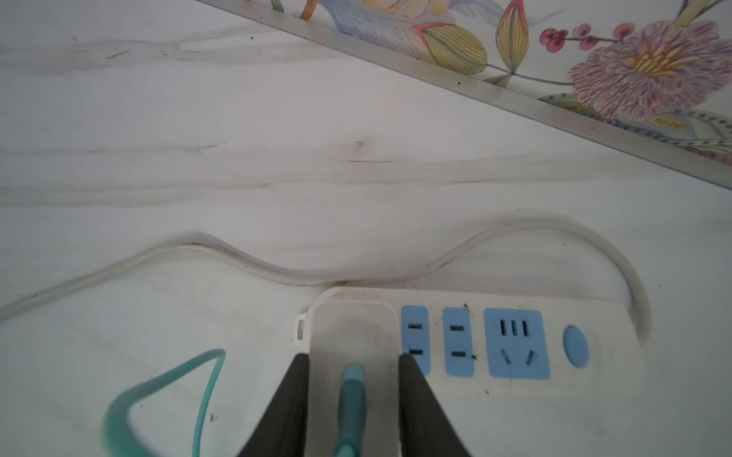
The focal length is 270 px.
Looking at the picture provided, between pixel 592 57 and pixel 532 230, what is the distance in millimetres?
136

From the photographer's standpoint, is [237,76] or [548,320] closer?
[548,320]

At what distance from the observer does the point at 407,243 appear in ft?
0.656

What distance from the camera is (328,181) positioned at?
209 mm

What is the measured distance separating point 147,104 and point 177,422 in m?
0.226

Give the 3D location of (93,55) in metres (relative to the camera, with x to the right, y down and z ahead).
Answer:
(-0.246, -0.145, 0.226)

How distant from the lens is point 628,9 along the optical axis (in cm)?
18.4

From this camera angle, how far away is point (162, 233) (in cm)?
19.1

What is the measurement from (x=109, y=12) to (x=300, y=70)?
196 millimetres

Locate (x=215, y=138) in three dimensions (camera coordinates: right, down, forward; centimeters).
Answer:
(-12.3, -6.8, 21.3)

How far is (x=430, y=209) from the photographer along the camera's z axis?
20.8cm

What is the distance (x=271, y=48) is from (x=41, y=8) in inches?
8.97

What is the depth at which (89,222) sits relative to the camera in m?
0.190

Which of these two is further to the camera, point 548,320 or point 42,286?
point 42,286

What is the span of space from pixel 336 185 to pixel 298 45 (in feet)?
0.444

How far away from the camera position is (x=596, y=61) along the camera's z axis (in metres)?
0.218

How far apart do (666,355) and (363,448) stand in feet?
0.749

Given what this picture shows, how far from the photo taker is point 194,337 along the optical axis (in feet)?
0.578

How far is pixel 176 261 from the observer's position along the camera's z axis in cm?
18.7

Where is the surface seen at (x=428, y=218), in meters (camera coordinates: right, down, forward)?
(0.046, -0.007, 0.206)

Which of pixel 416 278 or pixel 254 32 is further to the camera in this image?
pixel 254 32

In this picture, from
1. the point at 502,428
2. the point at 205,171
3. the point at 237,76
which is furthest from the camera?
the point at 237,76

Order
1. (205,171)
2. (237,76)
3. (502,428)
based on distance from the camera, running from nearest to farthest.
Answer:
(502,428)
(205,171)
(237,76)
